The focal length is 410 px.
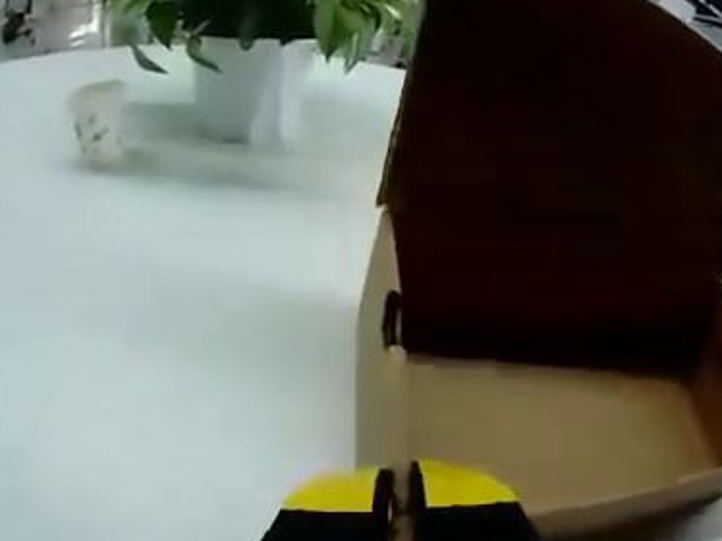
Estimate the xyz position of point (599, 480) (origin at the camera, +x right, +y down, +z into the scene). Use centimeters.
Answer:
(13.5, 11.9, 18.2)

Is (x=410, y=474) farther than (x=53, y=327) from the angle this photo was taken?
No

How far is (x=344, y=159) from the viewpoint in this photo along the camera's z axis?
45.7 cm

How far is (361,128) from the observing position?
21.40 inches

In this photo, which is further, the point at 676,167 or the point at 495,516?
the point at 676,167

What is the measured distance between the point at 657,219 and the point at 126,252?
0.389 m

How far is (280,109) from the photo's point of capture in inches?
17.52

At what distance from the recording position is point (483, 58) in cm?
18.2

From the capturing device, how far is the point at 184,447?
0.184 metres

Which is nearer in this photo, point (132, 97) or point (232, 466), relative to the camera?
point (232, 466)

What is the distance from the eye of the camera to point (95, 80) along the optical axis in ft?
2.068

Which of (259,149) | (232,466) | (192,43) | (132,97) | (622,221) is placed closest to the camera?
(232,466)

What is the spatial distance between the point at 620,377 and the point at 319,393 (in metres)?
0.210

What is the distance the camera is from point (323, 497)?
8.7 cm

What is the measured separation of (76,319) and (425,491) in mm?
253

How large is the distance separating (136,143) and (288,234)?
266 millimetres

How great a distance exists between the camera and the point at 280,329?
256 millimetres

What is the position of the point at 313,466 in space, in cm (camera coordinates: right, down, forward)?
(-2.5, 9.9, 18.9)

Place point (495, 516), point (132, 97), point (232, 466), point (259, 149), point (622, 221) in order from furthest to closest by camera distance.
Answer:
point (132, 97) > point (259, 149) > point (622, 221) > point (232, 466) > point (495, 516)

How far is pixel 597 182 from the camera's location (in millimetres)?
213

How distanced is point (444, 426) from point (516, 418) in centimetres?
4.5

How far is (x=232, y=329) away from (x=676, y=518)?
12.70 inches

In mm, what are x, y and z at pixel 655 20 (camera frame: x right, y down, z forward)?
(162, -146, 153)
